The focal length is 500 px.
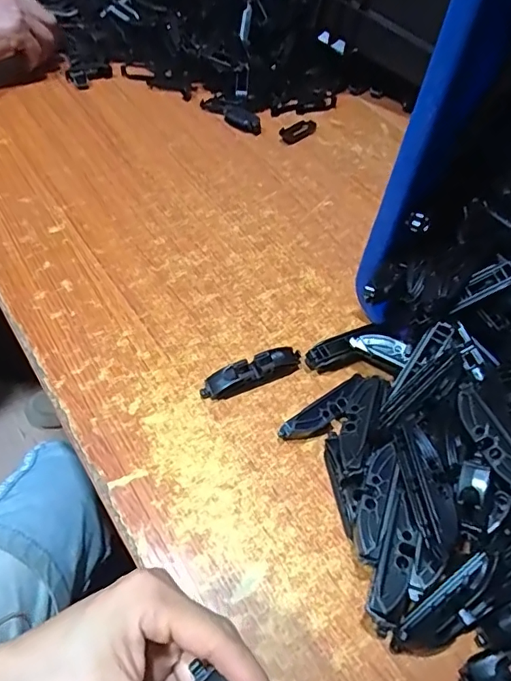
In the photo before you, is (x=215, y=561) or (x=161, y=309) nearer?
(x=215, y=561)

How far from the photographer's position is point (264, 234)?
49.9 cm

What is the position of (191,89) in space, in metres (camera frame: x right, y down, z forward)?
(-0.083, -0.322, 0.647)

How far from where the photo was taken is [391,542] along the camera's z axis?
294mm

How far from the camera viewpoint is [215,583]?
0.304 metres

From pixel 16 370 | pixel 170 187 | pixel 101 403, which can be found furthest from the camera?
pixel 16 370

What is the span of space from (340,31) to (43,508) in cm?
63.5

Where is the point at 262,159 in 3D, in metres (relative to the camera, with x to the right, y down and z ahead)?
(0.008, -0.205, 0.573)

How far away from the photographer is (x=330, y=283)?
465 mm

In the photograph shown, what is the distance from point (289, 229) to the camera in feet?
1.664

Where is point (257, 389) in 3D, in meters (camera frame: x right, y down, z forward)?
(0.002, 0.038, 0.389)

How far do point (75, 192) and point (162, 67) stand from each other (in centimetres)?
25.5

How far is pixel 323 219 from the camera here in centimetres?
52.1

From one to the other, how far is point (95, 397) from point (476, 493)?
0.867 feet

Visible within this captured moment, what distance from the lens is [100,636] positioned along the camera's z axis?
0.672 ft

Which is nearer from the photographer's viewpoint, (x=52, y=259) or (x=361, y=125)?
(x=52, y=259)

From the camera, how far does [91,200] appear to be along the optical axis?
1.664 ft

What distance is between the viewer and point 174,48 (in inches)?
25.71

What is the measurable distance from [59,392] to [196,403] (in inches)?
3.97

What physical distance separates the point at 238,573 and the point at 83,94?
0.587m

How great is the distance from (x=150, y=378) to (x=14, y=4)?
1.592 ft

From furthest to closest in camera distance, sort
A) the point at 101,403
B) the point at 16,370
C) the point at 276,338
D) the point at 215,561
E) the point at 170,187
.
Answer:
the point at 16,370 → the point at 170,187 → the point at 276,338 → the point at 101,403 → the point at 215,561

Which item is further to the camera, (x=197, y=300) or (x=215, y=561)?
(x=197, y=300)
